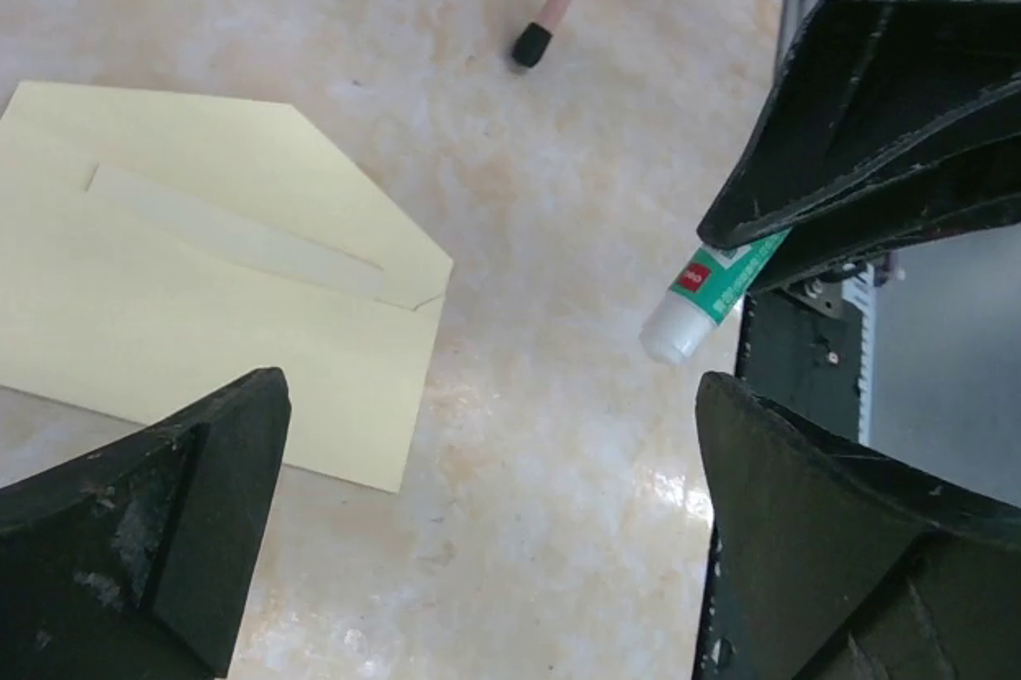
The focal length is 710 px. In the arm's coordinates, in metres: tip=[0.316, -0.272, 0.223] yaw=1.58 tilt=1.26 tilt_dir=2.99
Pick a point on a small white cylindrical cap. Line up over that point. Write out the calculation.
Small white cylindrical cap: pixel (676, 331)
Going straight down, the gripper lands at: (289, 482)
Offset right in the picture ≈ 0.076 m
Offset up in the picture ≈ 0.031 m
Picture right, in the arm's axes = (cos(yaw), sin(yaw)) = (cos(1.58), sin(1.58)) = (-0.009, 1.000)
Picture up, in the arm's axes = (-sin(yaw), cos(yaw)) = (-1.000, -0.009)
Move = offset right × picture right + offset up × picture up = 0.076 × (-0.009, 1.000) + 0.031 × (-1.000, -0.009) = (-0.032, 0.076) m
New position = tip + move = (0.316, -0.272) + (-0.032, 0.076) = (0.284, -0.196) m
Distance to move = √((-0.032)² + 0.076²) = 0.082 m
Lined up before moving (within 0.02 m)? 0.082 ≥ 0.02, so no
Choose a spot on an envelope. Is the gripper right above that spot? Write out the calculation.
Envelope: pixel (172, 249)
Going straight down, the gripper lands at: (289, 482)
Offset right in the picture ≈ -0.065 m
Offset up in the picture ≈ 0.102 m
Picture right, in the arm's axes = (cos(yaw), sin(yaw)) = (cos(1.58), sin(1.58)) = (-0.009, 1.000)
Picture up, in the arm's axes = (-sin(yaw), cos(yaw)) = (-1.000, -0.009)
Move = offset right × picture right + offset up × picture up = -0.065 × (-0.009, 1.000) + 0.102 × (-1.000, -0.009) = (-0.101, -0.066) m
New position = tip + move = (0.316, -0.272) + (-0.101, -0.066) = (0.215, -0.338) m
Distance to move = √((-0.101)² + (-0.066)²) = 0.121 m
Lined up (within 0.02 m)? 0.121 ≥ 0.02, so no
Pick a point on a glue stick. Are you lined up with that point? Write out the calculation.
Glue stick: pixel (718, 274)
Going straight down, the gripper lands at: (289, 482)
Offset right in the picture ≈ 0.086 m
Offset up in the picture ≈ 0.048 m
Picture right, in the arm's axes = (cos(yaw), sin(yaw)) = (cos(1.58), sin(1.58)) = (-0.009, 1.000)
Picture up, in the arm's axes = (-sin(yaw), cos(yaw)) = (-1.000, -0.009)
Move = offset right × picture right + offset up × picture up = 0.086 × (-0.009, 1.000) + 0.048 × (-1.000, -0.009) = (-0.049, 0.086) m
New position = tip + move = (0.316, -0.272) + (-0.049, 0.086) = (0.267, -0.186) m
Distance to move = √((-0.049)² + 0.086²) = 0.099 m
Lined up (within 0.02 m)? 0.099 ≥ 0.02, so no
